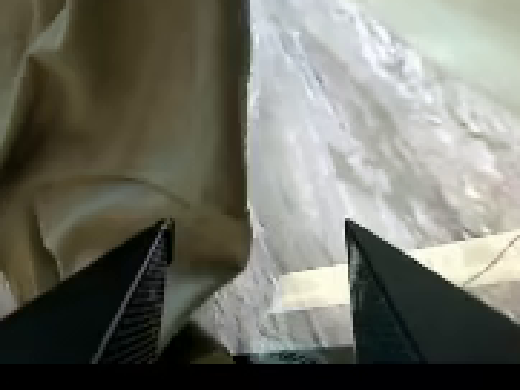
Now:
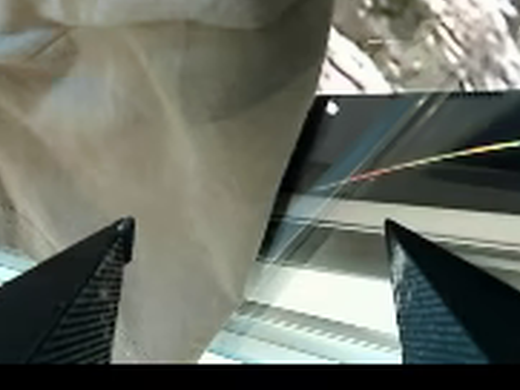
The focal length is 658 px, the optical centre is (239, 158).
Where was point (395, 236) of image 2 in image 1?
on the gripper
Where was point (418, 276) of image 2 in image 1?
on the gripper
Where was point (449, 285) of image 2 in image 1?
on the gripper
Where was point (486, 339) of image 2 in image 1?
on the gripper
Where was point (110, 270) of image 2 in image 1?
on the gripper
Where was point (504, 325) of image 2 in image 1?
on the gripper
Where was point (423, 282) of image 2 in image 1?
on the gripper
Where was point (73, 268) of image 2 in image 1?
on the gripper
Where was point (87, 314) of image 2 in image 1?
on the gripper
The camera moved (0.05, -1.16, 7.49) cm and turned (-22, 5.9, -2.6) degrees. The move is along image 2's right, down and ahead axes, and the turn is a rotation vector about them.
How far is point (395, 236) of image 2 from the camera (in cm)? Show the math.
In image 1: it moves with the camera, so can't triangulate
Estimated depth ≈ 15.7 cm
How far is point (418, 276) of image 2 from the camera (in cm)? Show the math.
In image 1: it moves with the camera, so can't triangulate
Estimated depth ≈ 14.2 cm
